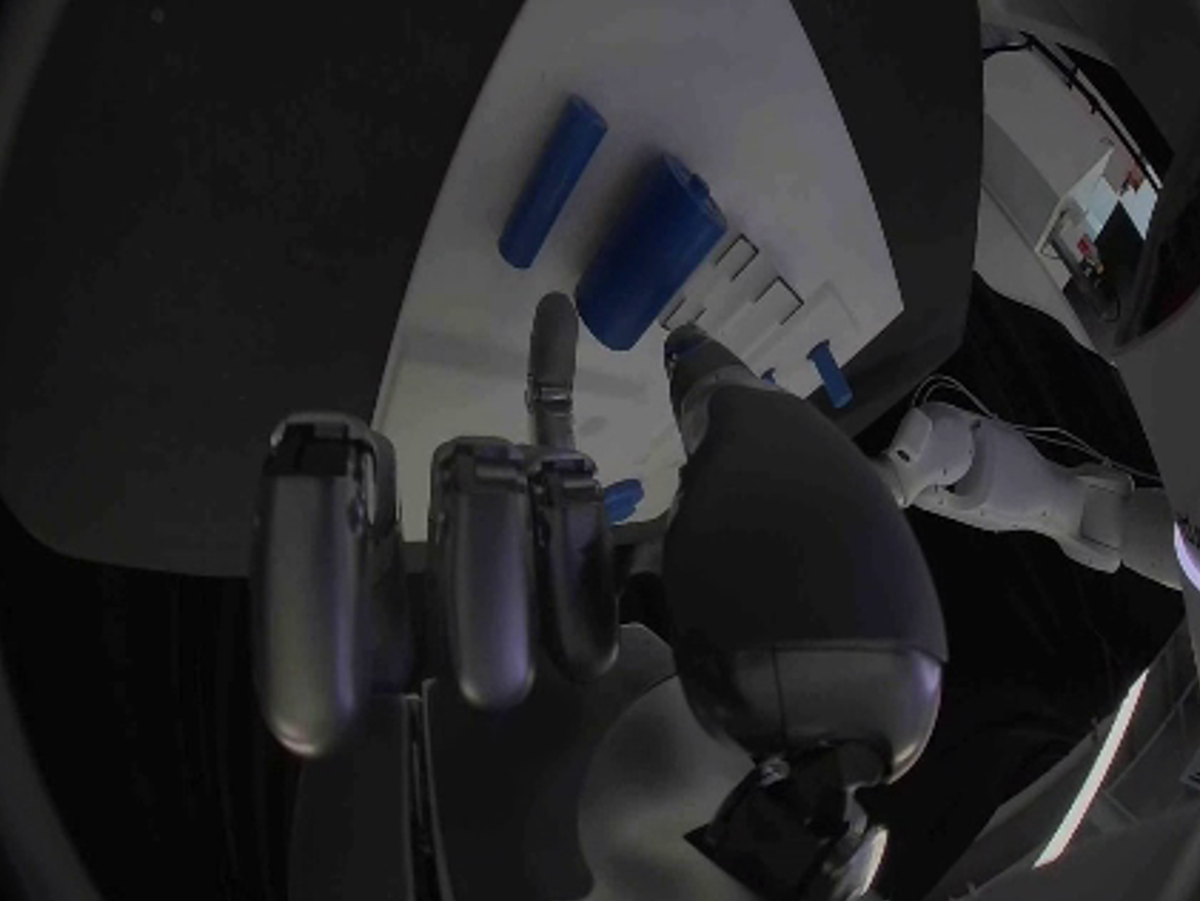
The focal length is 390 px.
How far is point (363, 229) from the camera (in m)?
0.115
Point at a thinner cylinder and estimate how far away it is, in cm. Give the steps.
Position in the image: (551, 183)
Edge pixels: (507, 261), (592, 105)
Apparent span = √((592 - 507)² + (261 - 105)²) = 178 px
True span ≈ 5.1 cm
Distance = focal length × true span / apparent span = 390 × 5.1 / 178 = 11.2 cm
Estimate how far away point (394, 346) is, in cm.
15.2
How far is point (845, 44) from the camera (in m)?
0.116
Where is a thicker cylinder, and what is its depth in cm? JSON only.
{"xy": [651, 249], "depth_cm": 12.9}
